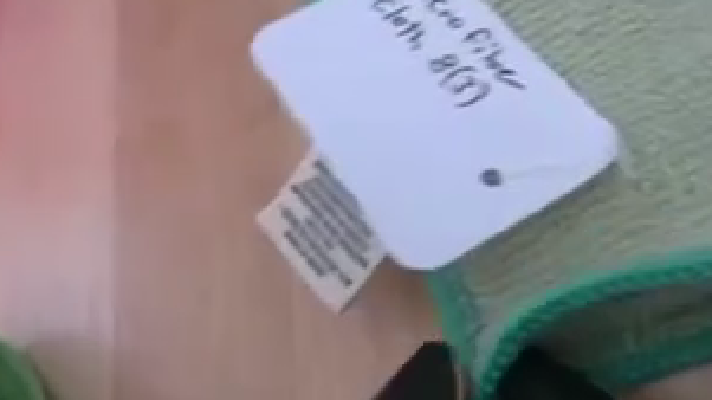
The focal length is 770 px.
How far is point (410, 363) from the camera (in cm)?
9.8
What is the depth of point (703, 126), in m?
0.10
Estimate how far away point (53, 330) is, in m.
0.15
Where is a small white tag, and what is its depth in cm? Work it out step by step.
Position in the image: (455, 131)
Endpoints: (333, 169), (519, 38)
Span in pixels = sqrt((519 - 333)^2 + (169 - 38)^2) = 228 px
Physical span: about 3.3 cm
Distance = focal length * physical span / span in pixels = 770 * 3.3 / 228 = 11.1 cm
